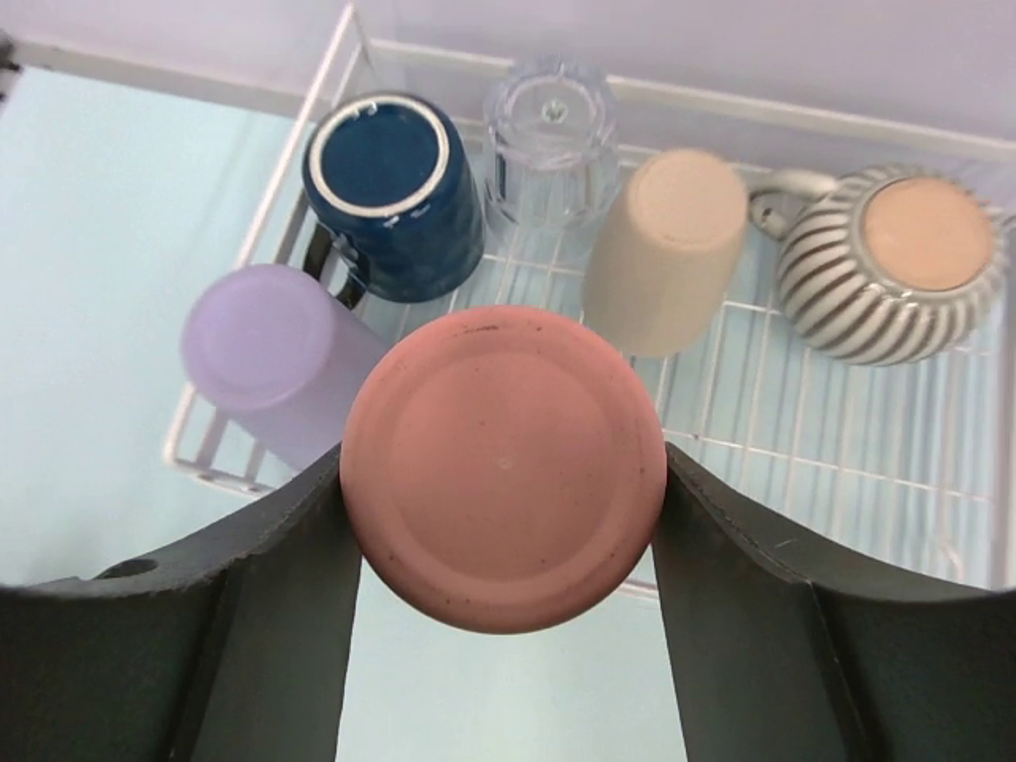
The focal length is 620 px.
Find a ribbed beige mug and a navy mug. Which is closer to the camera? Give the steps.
Ribbed beige mug: at (669, 246), depth ≈ 26.4 cm
Navy mug: at (389, 186), depth ≈ 30.2 cm
Comparison: 26.4 < 30.2
Closer: ribbed beige mug
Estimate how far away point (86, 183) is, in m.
0.461
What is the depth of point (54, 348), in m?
0.424
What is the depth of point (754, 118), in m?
0.331
